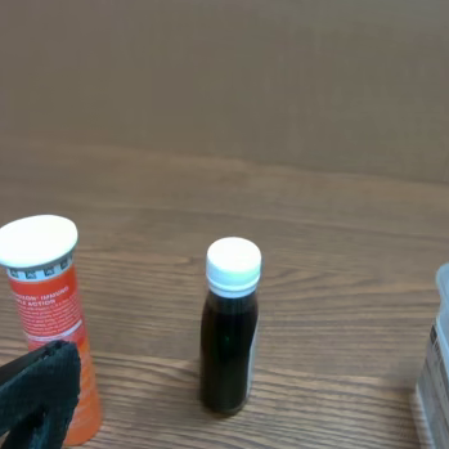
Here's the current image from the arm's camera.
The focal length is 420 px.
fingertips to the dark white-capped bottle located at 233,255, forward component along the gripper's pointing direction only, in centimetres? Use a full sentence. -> Ignoring sideways offset, the dark white-capped bottle located at 233,255 is ahead of the fingertips along the gripper's axis by 12.1 centimetres.
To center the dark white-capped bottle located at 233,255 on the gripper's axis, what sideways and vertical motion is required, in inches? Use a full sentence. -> To line the gripper up with the dark white-capped bottle located at 233,255 in its own frame, it should move 0.9 inches to the left and 1.7 inches down.
